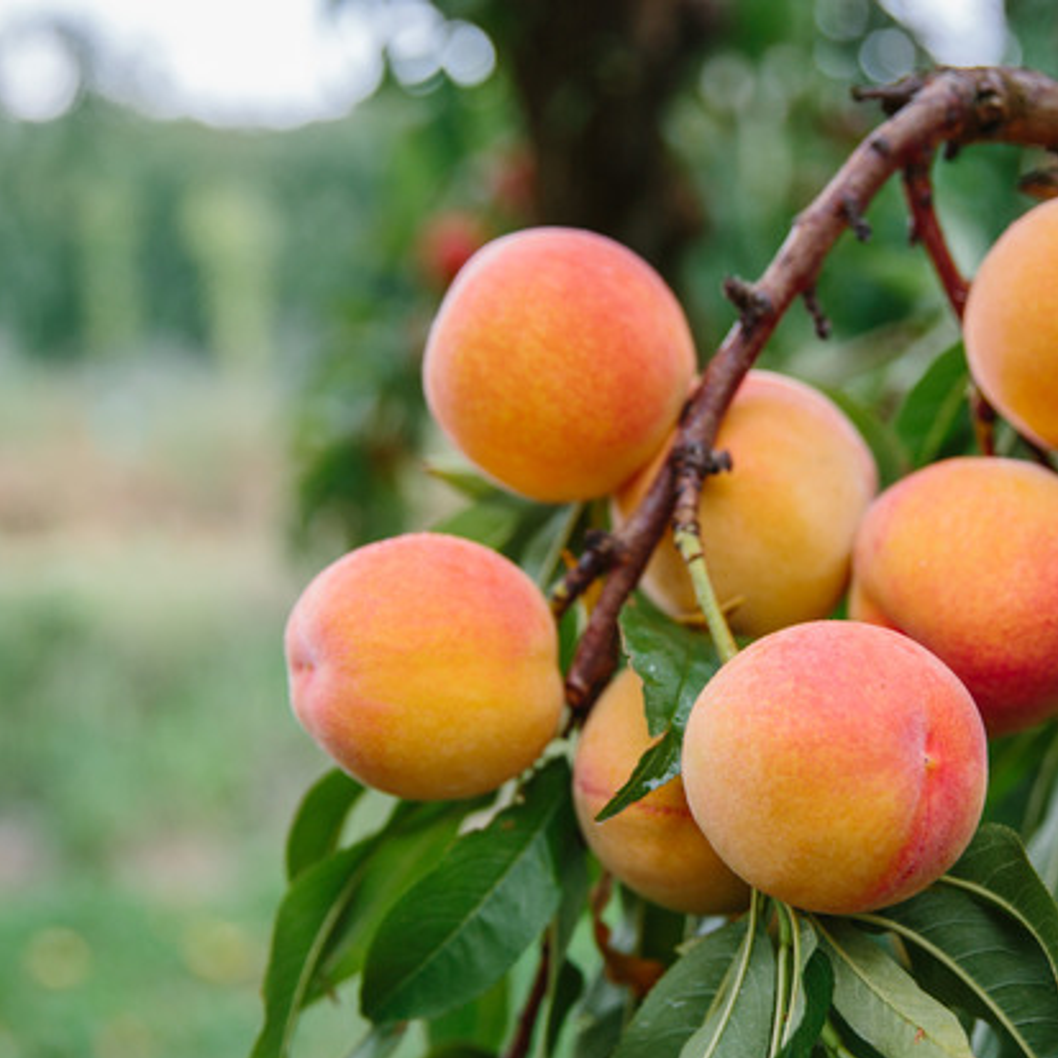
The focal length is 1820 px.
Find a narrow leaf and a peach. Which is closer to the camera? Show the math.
Narrow leaf: pixel (472, 910), depth ≈ 40.4 cm
Peach: pixel (836, 767), depth ≈ 35.2 cm
Compare the depths: 35.2 < 40.4
Closer to the camera: peach
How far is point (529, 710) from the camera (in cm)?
40.1
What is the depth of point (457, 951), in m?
0.404
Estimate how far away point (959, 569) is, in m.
0.405
